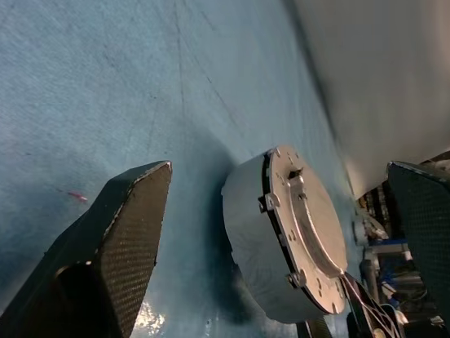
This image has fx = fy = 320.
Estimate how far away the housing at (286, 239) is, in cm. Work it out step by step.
True size ≈ 8.4 cm
Endpoints: (263, 153), (307, 319)
Apparent size = √((307 − 263)² + (319 − 153)²) = 172 px
Distance from the camera = focal length × true size ÷ apparent size = 320 × 8.4 ÷ 172 = 15.6 cm
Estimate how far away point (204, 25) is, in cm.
21.3
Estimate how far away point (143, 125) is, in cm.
13.3
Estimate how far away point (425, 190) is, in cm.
8.2
